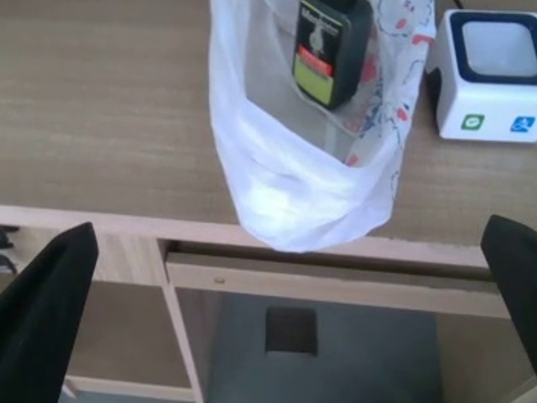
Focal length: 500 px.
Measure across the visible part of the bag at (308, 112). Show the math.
Actual span ≈ 14.3 cm
Endpoints: (211, 112), (412, 112)
Apparent span = 412 - 211 = 201 px
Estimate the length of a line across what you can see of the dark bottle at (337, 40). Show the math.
Actual span ≈ 6.3 cm
Endpoints: (297, 36), (365, 44)
Apparent span = sqrt((365 - 297)^2 + (44 - 36)^2) = 68 px
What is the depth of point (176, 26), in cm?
56.5
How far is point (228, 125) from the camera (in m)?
0.346
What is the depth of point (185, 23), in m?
0.568
